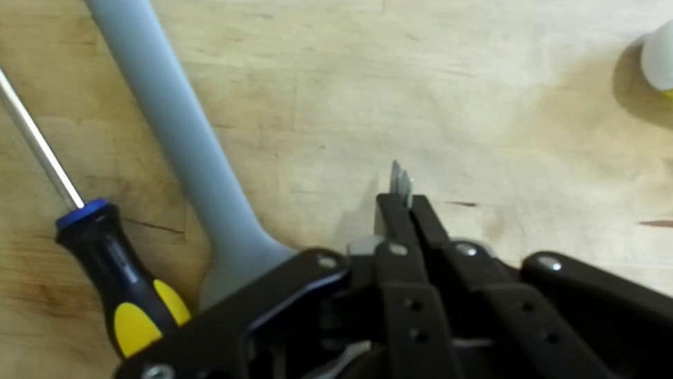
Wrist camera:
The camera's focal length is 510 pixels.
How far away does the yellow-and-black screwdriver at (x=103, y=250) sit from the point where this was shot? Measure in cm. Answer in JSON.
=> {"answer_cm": 19.4}
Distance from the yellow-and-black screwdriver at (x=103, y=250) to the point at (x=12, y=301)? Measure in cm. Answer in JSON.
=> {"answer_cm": 6.6}
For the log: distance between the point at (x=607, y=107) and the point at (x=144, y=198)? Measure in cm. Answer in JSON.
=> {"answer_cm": 19.2}
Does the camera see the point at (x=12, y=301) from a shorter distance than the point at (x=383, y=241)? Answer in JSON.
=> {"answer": false}
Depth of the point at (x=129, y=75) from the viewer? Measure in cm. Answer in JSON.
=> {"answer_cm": 18.7}
